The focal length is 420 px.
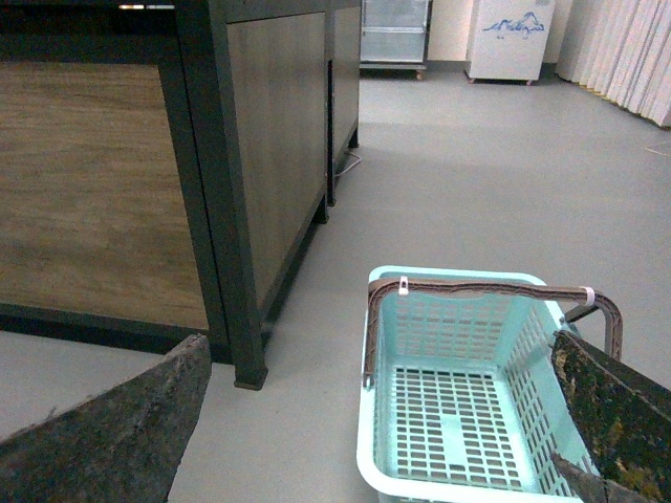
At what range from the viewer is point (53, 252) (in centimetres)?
68.7

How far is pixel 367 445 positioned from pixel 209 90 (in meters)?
0.44

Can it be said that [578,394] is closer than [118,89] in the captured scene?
Yes

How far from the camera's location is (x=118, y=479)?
0.231 feet

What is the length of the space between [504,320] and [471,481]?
0.862ft

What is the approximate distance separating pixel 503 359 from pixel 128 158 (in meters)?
0.69

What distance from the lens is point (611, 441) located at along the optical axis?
8.0cm

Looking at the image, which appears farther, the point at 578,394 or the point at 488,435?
the point at 488,435

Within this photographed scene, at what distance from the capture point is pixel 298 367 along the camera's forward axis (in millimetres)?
781

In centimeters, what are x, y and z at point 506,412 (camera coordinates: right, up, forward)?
(28.2, -25.5, 68.3)

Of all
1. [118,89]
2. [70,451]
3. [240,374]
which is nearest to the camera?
[70,451]

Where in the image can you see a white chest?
(509, 36)

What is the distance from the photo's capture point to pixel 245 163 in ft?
2.10

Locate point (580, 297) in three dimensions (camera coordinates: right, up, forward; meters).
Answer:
(0.274, -0.045, 0.463)

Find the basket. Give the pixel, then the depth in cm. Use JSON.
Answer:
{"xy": [369, 420], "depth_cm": 46.1}

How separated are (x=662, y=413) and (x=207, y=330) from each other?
2.280 ft

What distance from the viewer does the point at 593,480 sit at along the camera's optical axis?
0.08 meters

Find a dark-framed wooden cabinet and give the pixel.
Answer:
(242, 157)

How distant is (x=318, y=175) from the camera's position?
1238 mm

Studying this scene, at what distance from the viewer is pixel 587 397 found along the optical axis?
0.09m
